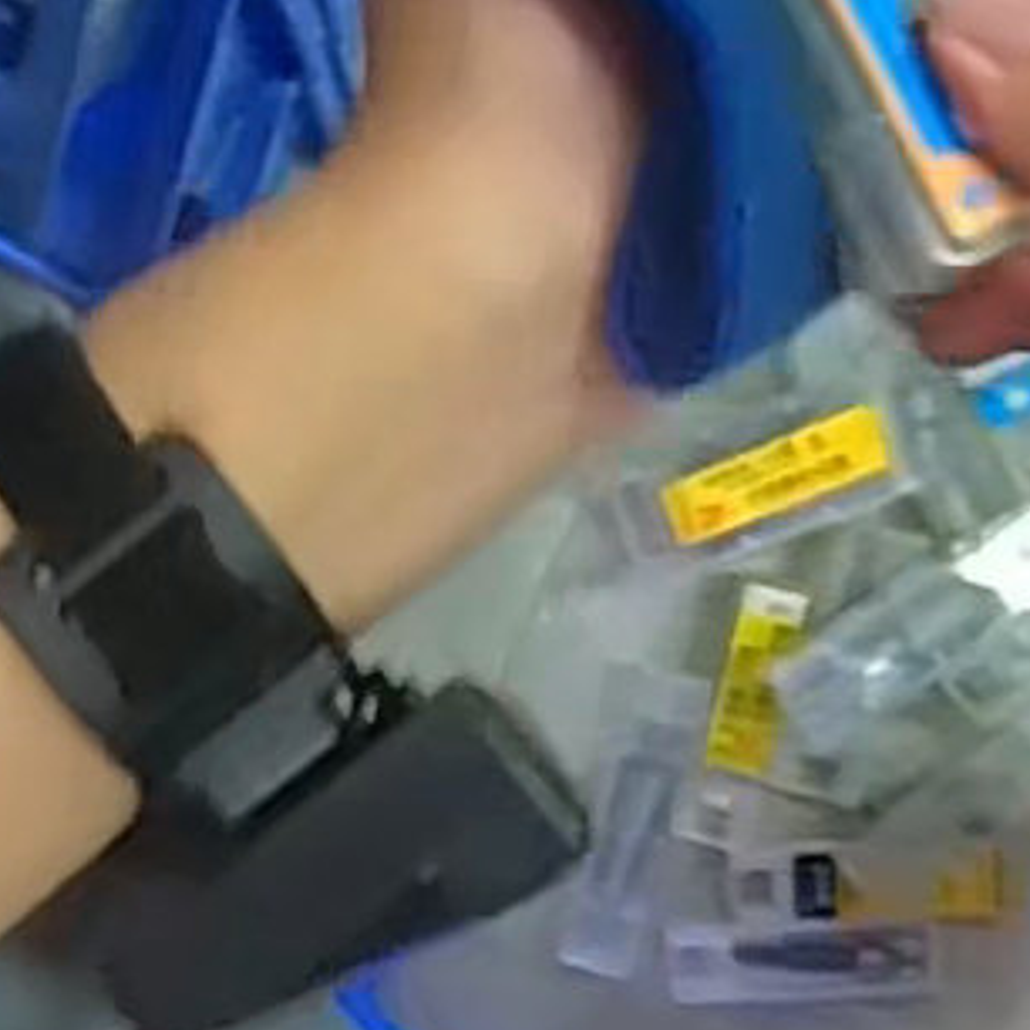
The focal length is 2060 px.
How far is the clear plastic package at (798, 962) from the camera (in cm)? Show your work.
Edge pixels: (665, 962), (932, 962)
Physical span ≈ 10.3 cm
Span in the image = 932 - 665 = 267 px
Depth = focal length · physical span / span in the image = 2060 · 10.3 / 267 = 79.5 cm
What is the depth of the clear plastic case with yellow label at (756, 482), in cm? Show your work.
Edge pixels: (570, 560), (894, 438)
Physical span ≈ 12.7 cm
Span in the image = √((894 - 570)² + (560 - 438)²) = 346 px
Depth = focal length · physical span / span in the image = 2060 · 12.7 / 346 = 75.6 cm
